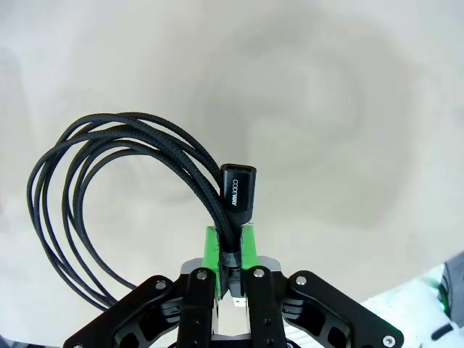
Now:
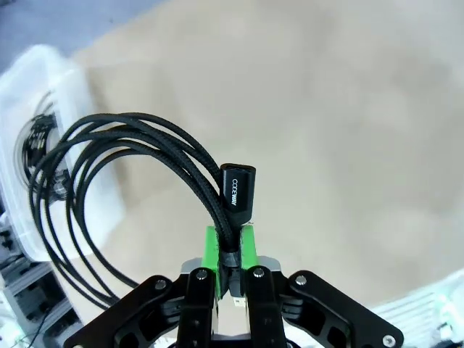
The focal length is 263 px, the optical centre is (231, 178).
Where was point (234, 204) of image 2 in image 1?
moved
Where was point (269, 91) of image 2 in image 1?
[111, 67]
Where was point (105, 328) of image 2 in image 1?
on the gripper
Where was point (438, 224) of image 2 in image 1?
[361, 239]
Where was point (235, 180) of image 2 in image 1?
moved
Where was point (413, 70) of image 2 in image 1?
[326, 29]
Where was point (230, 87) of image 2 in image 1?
[69, 66]
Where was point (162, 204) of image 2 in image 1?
[17, 207]
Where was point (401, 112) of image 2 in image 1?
[301, 86]
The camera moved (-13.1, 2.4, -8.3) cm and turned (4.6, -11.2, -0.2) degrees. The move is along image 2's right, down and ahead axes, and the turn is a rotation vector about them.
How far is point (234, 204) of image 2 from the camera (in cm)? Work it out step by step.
Same point in image 1: it moved, so can't triangulate
Estimated depth ≈ 14.1 cm
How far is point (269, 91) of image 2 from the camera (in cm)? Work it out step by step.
Same point in image 1: (111, 67)
Lens distortion: too large to triangulate
Estimated depth ≈ 35.7 cm
